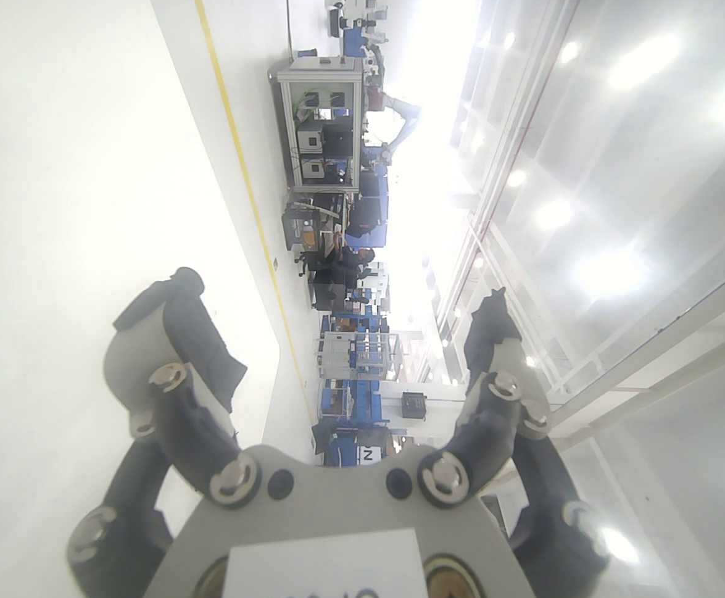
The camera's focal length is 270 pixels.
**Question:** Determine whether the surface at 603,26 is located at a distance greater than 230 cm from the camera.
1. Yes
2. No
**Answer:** 1

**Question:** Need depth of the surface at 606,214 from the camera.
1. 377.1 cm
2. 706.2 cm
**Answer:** 1

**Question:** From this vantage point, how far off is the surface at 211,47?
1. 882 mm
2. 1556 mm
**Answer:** 2

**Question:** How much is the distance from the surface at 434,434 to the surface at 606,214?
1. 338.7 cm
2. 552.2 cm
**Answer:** 2

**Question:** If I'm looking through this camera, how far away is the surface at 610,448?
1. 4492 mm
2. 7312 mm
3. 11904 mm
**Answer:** 1

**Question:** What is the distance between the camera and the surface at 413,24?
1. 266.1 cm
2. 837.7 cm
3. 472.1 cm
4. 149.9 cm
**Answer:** 3

